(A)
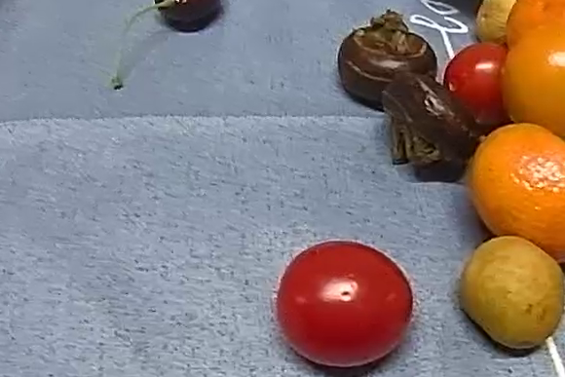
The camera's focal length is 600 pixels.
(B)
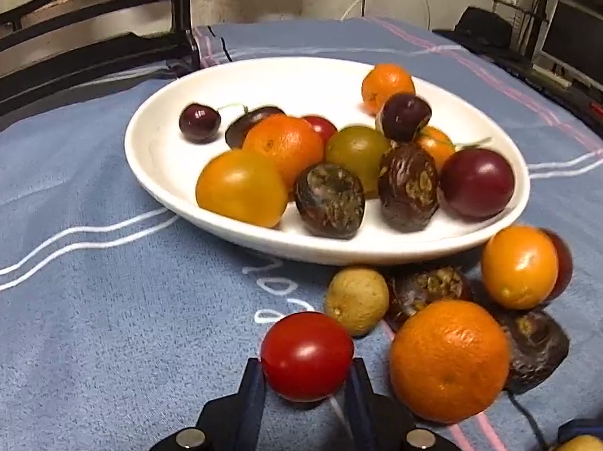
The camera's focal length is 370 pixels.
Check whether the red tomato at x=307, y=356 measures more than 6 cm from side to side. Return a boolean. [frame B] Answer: False
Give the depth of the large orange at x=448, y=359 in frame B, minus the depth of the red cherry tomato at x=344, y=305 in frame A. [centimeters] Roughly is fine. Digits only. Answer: -3
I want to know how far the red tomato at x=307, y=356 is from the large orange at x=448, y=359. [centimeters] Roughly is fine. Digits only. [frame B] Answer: 4
